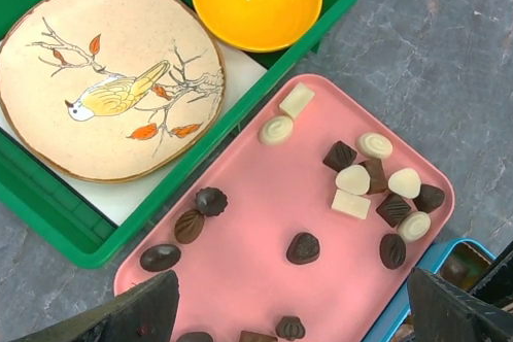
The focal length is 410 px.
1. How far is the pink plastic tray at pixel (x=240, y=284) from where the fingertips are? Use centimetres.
Roughly 25.0 cm.
